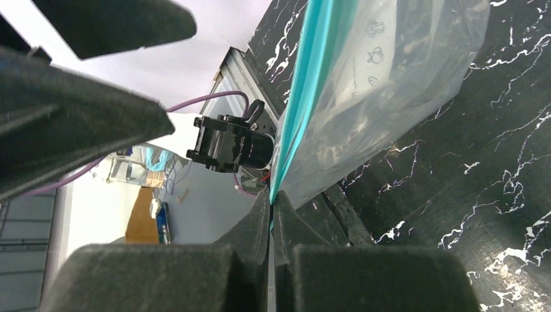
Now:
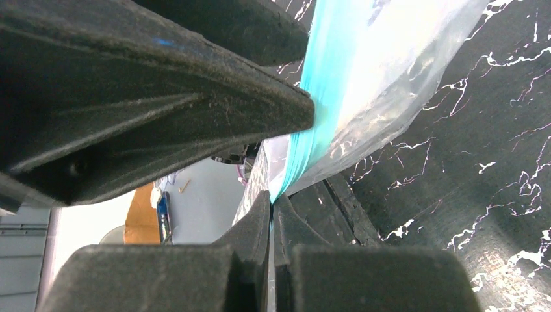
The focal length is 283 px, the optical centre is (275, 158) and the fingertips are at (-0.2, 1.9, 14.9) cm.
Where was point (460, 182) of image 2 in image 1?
[447, 182]
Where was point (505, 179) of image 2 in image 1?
[489, 178]
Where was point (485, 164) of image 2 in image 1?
[469, 165]
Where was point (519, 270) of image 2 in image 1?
[506, 267]
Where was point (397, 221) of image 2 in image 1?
[388, 224]
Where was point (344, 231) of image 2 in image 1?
[338, 234]
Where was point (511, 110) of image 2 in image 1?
[492, 111]
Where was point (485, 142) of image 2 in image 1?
[469, 142]
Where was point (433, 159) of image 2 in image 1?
[420, 161]
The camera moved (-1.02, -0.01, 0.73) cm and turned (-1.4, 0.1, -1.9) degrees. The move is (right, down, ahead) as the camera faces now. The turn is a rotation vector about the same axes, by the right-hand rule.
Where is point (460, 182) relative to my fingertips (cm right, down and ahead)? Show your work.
Match in image 1: (447, 182)
Lens distortion: small
With the camera's turn undone = (447, 182) rotated by (1.4, -0.1, 1.9) degrees = (445, 181)
Shift in x = 445 - 460 = -15 px
Pixels from centre = 445 - 275 = 170 px
Depth = (focal length · move right - pixels from centre · move ahead) / shift = (283 · (-1.02) - 170 · 0.73) / (-15) = (-288.66 - 124.1) / (-15) = -412.76 / (-15) = 27.5 cm
Right of the camera ≈ 18.2 cm
Down from the camera ≈ 2.3 cm
Offset = (right, down, depth) - fingertips = (18.2, 2.3, 27.5) - (-0.2, 1.9, 14.9) = (18.4, 0.4, 12.6) cm
Between the fingers? no
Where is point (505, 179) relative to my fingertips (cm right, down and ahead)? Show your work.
Match in image 1: (489, 178)
Lens distortion: small
With the camera's turn undone = (489, 178) rotated by (1.4, -0.1, 1.9) degrees = (487, 178)
Shift in x = 487 - 505 = -18 px
Pixels from centre = 487 - 275 = 212 px
Depth = (focal length · move right - pixels from centre · move ahead) / shift = (283 · (-1.02) - 212 · 0.73) / (-18) = (-288.66 - 154.76) / (-18) = -443.42 / (-18) = 24.6 cm
Right of the camera ≈ 20.3 cm
Down from the camera ≈ 1.8 cm
Offset = (right, down, depth) - fingertips = (20.3, 1.8, 24.6) - (-0.2, 1.9, 14.9) = (20.5, -0.1, 9.7) cm
Between the fingers? no
